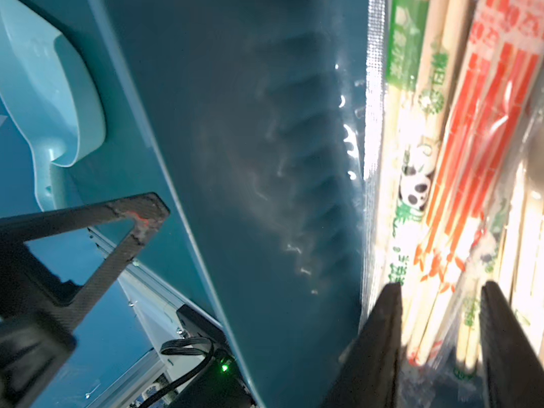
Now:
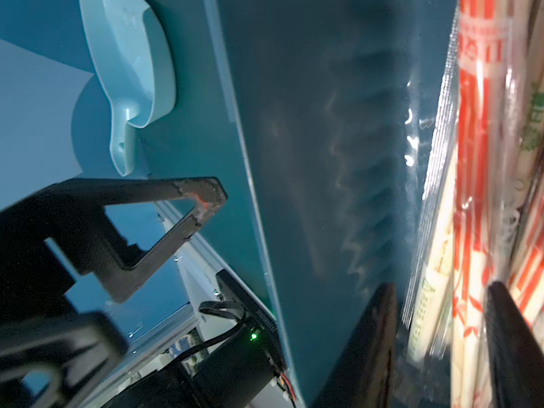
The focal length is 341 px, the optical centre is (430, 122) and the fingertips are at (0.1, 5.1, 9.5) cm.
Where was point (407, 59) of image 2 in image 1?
[333, 41]
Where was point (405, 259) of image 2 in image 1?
[360, 246]
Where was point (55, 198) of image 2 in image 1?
out of view
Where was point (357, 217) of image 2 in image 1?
[302, 210]
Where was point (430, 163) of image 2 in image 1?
[367, 140]
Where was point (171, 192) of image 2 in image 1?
[105, 215]
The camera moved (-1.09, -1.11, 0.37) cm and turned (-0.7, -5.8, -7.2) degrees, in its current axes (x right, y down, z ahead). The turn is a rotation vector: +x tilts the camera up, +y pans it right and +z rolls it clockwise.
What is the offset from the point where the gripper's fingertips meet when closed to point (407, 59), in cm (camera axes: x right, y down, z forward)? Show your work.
Same point in image 1: (333, 41)
Lens distortion: small
Corrected for the turn = (333, 41) rotated by (0.7, 5.8, 7.2) degrees = (380, 29)
Parallax in y = 29 - 59 = -30 px
Pixels from centre = 29 - 122 = -93 px
Depth = (focal length · move down - pixels from centre · move ahead) / parallax = (341 · (-1.11) - (-93) · 0.37) / (-30) = (-378.51 - (-34.41)) / (-30) = -344.1 / (-30) = 11.5 cm
Right of the camera = (x - centre x) · depth / focal length = (407 - 430) · 11.5 / 341 = -0.8 cm
Down from the camera = (y - centre y) · depth / focal length = (59 - 122) · 11.5 / 341 = -2.1 cm
Offset = (right, down, depth) - fingertips = (-0.8, -2.1, 11.5) - (0.1, 5.1, 9.5) = (-0.9, -7.2, 2.0) cm
Between the fingers? no
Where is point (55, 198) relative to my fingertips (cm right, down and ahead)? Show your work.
Same point in image 1: out of view, so can't triangulate
Estimated depth ≈ 15.7 cm
Right of the camera ≈ -17.4 cm
Down from the camera ≈ 3.3 cm
Offset = (right, down, depth) - fingertips = (-17.4, 3.3, 15.7) - (0.1, 5.1, 9.5) = (-17.5, -1.8, 6.2) cm
Between the fingers? no
